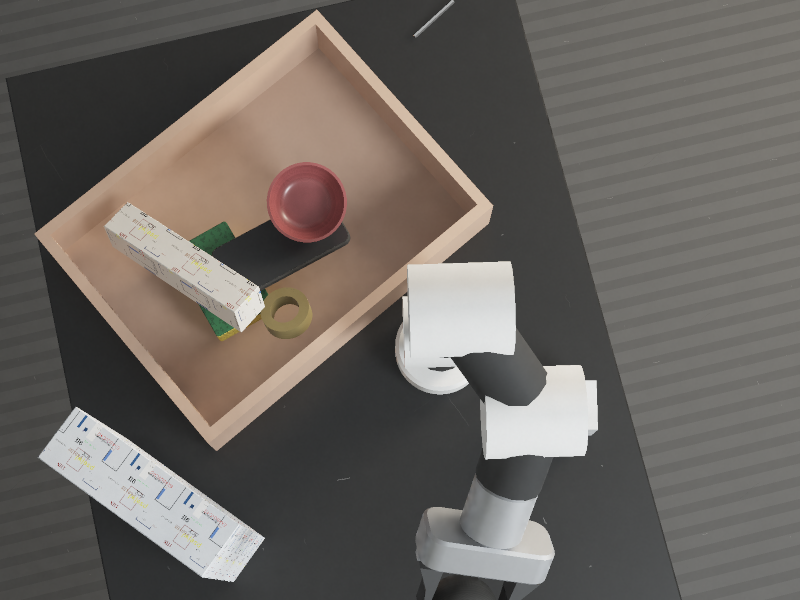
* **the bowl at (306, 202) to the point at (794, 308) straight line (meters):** 1.29
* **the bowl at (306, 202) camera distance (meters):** 1.61
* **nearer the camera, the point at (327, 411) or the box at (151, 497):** box at (151, 497)
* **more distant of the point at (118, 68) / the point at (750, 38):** point at (750, 38)
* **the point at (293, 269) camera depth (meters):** 1.60
